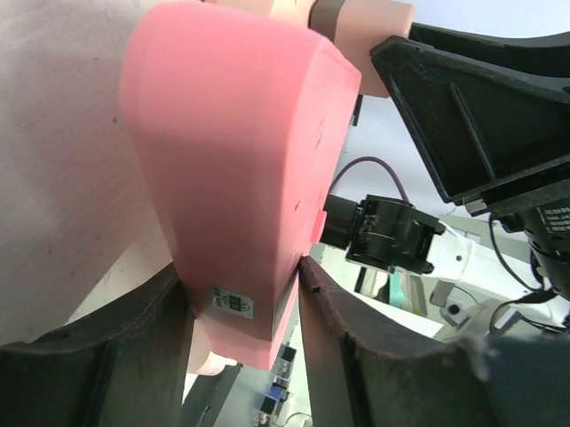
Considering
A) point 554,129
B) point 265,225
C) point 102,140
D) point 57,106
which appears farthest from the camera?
point 554,129

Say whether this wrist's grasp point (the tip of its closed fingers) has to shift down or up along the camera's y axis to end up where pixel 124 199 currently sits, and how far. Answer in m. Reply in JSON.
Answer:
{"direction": "up", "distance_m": 0.024}

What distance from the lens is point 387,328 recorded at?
7.9 cm

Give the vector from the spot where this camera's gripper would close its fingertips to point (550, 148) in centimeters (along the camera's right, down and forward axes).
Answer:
(13.0, -4.7, 2.6)

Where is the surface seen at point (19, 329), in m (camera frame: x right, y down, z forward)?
(-0.078, 0.034, 0.107)

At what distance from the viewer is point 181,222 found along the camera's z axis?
8.2cm

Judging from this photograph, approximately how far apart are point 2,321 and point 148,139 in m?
0.08

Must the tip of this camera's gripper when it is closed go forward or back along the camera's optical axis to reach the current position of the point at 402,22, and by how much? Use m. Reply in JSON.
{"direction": "forward", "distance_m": 0.019}

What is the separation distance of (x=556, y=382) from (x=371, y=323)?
0.05 m

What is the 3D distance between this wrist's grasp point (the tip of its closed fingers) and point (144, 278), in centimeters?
5.3

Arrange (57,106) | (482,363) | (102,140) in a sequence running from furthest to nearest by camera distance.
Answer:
(102,140) > (57,106) > (482,363)

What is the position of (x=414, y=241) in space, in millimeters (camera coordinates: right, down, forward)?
(141, 31, 430)

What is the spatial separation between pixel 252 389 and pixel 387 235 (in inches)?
13.24

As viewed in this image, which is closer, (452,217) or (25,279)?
(25,279)

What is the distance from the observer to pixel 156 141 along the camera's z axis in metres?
0.06

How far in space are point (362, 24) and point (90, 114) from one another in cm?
12.0

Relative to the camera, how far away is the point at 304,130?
0.07 meters

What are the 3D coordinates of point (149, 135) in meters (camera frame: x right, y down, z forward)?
(-0.022, -0.013, 0.061)

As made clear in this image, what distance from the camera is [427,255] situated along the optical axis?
431 millimetres

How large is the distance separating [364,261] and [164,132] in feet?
1.33

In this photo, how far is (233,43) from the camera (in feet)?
0.18

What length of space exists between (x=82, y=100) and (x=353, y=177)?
71.8 centimetres

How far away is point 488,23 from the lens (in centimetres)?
55.4

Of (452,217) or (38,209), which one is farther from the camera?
(452,217)

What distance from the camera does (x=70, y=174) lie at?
0.356 ft

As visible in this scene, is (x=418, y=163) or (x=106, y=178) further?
(x=418, y=163)

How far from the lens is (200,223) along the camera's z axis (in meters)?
0.08
